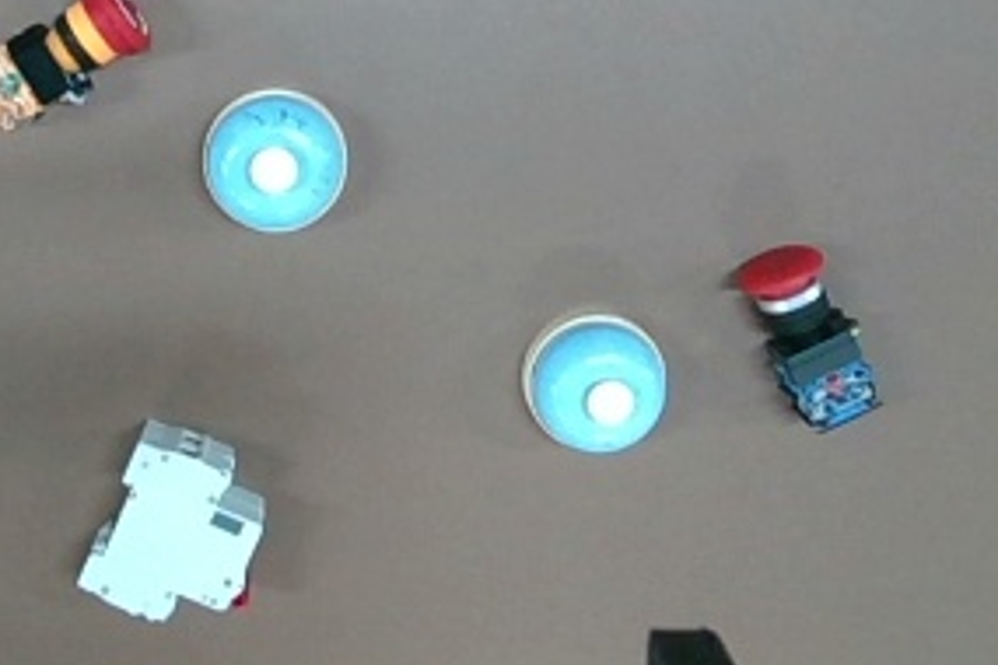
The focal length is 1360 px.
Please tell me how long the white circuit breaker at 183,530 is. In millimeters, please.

83 mm.

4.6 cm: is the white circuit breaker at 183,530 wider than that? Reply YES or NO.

YES.

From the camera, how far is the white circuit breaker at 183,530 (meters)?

0.59 m.

